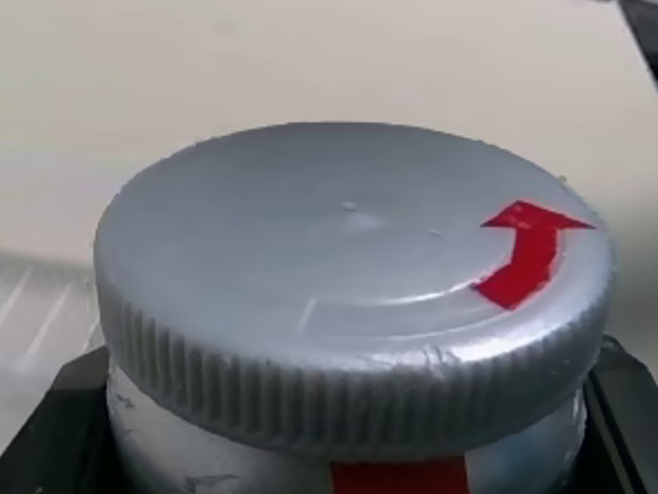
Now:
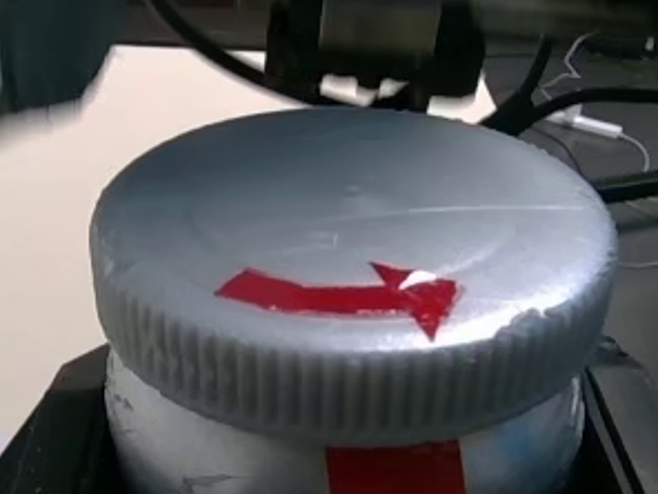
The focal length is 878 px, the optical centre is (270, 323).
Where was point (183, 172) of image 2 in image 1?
on the gripper
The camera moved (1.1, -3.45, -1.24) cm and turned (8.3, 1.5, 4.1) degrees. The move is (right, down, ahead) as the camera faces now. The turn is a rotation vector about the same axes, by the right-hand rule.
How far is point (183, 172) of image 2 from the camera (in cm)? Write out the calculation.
In image 1: it moves with the camera, so can't triangulate
Estimated depth ≈ 10.0 cm
